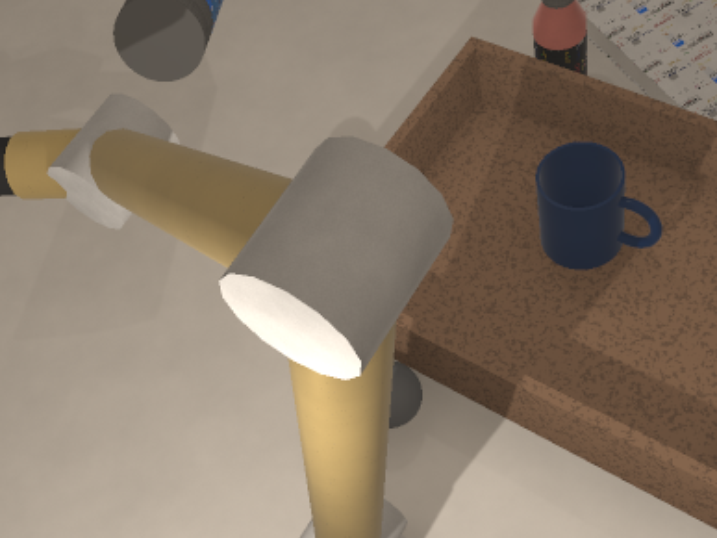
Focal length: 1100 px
the bottle at pixel (560,25) range from camera - 101 centimeters.
extra depth of the book at pixel (712,28) over the spot at (653,422) - 18 centimeters.
lens-to-spot at (404,45) distance - 118 centimeters.
closer to camera (the spot at (452,240) vs the spot at (191,112)) - The spot at (452,240).
